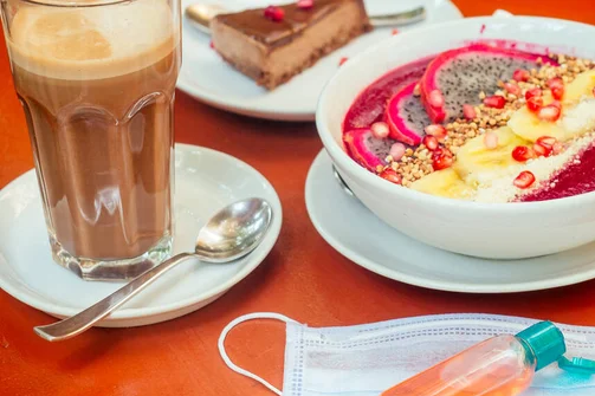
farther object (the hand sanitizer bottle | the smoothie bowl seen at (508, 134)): the smoothie bowl
